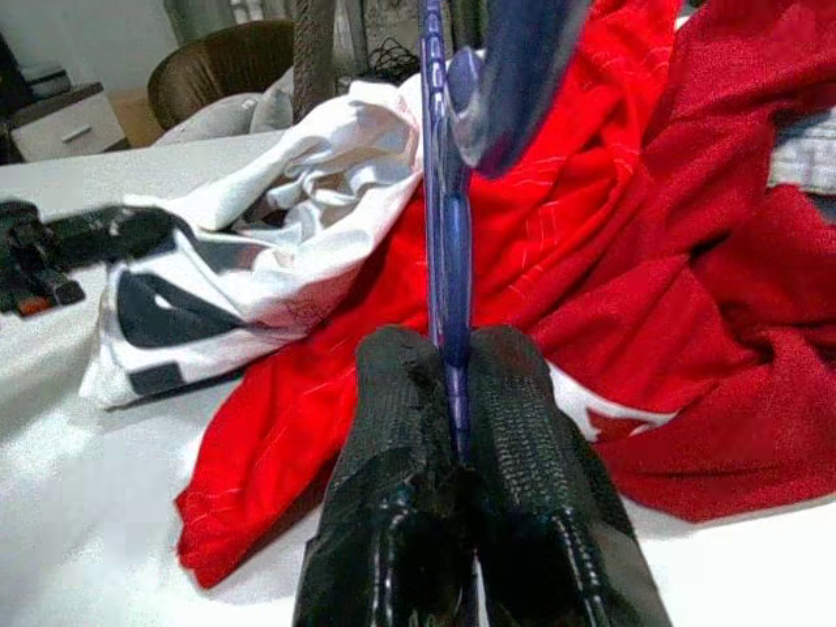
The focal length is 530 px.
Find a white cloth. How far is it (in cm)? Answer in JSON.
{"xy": [218, 299], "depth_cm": 28.8}
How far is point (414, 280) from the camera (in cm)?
26.7
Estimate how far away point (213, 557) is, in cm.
20.8
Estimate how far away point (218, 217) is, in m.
0.33
